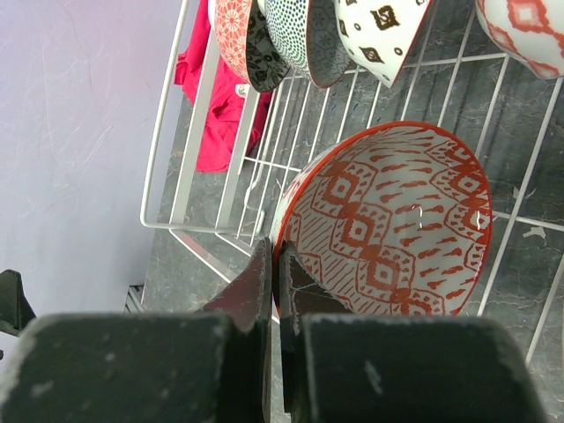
Input: From the camera, how far is pixel <48, 306> (inches)? No need to be exact.
Output: 27 inches
Input: How far is pixel <477, 147> from me, looking through this camera (inches)? No need to be exact.
Output: 9 inches
Input: How far into the scene is pixel <84, 280>, counting from the camera (inches)? No need to be exact.
Output: 28 inches
Input: Find the depth of pixel <308, 145>. (Unit: inches) No need to be exact.
Output: 14 inches
